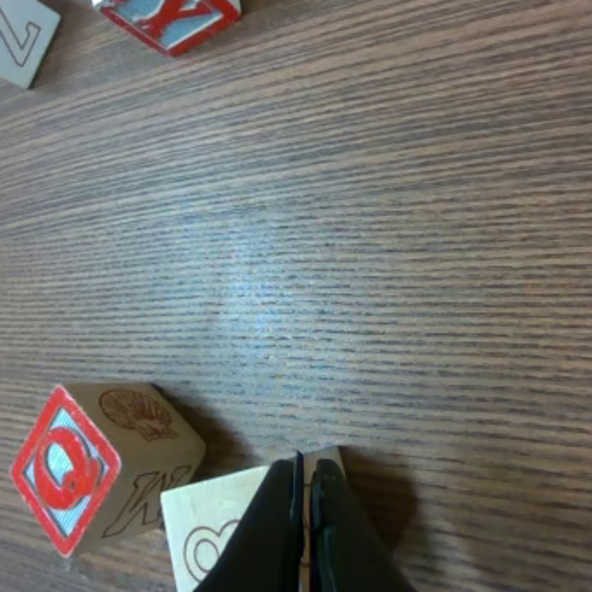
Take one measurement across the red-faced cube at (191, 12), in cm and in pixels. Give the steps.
Actual span ≈ 3.8 cm
Opposite edges: (102, 12), (239, 12)
Span in pixels = 239 − 102 = 137 px
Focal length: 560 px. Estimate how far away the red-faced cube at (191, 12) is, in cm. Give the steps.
Distance from the camera = focal length × actual span / span in pixels = 560 × 3.8 / 137 = 15.5 cm
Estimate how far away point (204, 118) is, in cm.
16.5
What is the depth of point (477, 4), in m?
0.130
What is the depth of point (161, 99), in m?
0.176
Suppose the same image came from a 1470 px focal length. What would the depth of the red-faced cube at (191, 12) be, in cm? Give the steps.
Distance from the camera = focal length × actual span / span in pixels = 1470 × 3.8 / 137 = 40.8 cm
